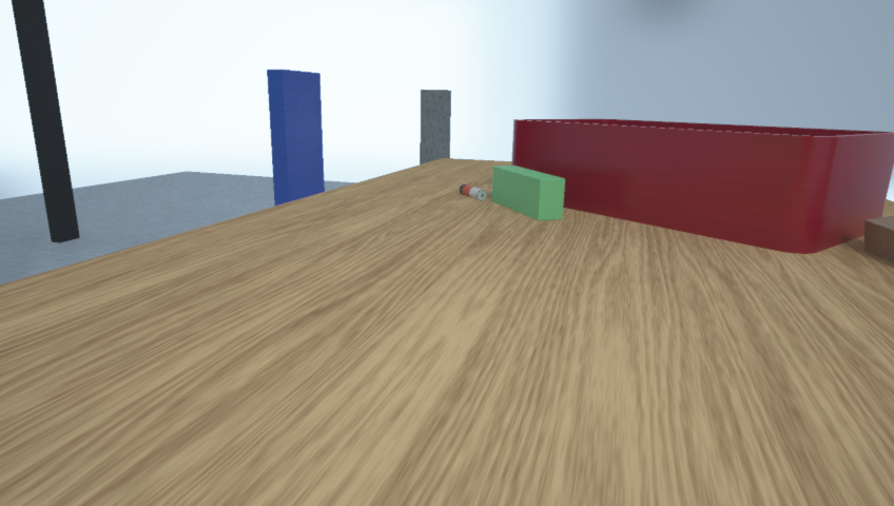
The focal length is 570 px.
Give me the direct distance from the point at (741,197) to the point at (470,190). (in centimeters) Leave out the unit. 31.6
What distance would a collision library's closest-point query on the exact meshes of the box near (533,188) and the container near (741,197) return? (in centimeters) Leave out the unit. 1.8
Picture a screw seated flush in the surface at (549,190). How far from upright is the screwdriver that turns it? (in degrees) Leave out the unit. 90
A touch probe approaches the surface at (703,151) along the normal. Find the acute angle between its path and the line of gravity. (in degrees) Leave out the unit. 90
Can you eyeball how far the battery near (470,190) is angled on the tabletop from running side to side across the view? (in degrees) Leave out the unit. 65
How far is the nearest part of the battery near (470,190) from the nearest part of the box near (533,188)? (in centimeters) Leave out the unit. 0.8
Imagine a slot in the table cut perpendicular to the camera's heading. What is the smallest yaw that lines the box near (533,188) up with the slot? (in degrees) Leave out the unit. 71
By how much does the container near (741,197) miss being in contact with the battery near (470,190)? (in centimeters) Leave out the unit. 4.5
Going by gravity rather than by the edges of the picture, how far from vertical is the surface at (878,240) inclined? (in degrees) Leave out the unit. 12
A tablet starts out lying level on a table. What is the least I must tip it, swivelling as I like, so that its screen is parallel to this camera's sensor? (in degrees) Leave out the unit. 75
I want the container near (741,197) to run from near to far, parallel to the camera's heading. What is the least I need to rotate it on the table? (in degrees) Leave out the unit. 38
